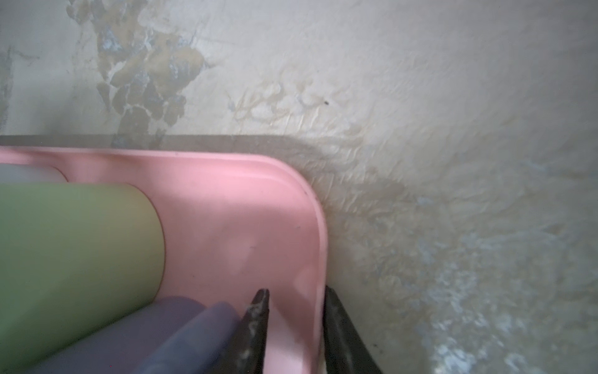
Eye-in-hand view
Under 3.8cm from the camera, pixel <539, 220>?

Nope.

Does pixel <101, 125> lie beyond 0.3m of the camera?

Nope.

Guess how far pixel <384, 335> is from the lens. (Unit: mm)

90mm.

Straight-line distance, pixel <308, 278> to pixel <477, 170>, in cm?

8.1cm.

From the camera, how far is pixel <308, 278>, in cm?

9.7cm.

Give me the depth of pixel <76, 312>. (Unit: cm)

8.8cm.

